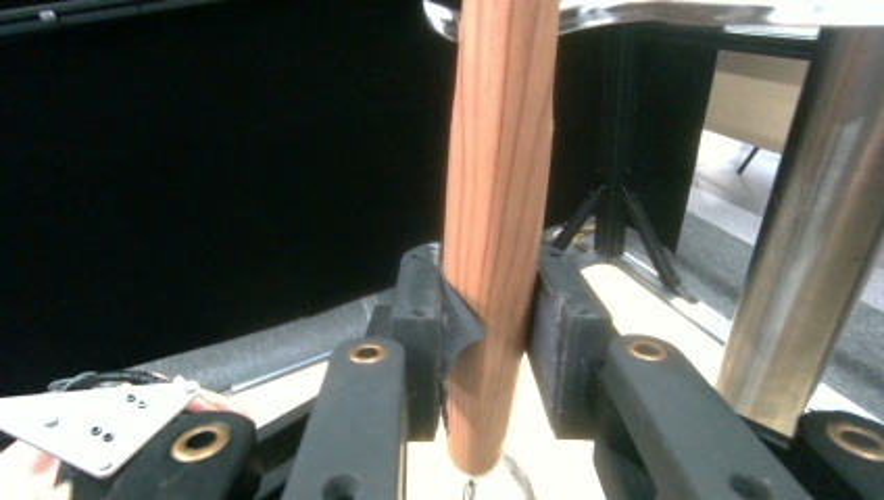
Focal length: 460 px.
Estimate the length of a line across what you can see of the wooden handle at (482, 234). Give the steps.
Real size ≈ 1.7 cm
Edge pixels: (445, 232), (539, 239)
Apparent size = √((539 − 445)² + (239 − 232)²) = 94 px
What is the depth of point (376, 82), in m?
1.043
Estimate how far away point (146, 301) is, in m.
1.093
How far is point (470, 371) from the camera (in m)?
0.095
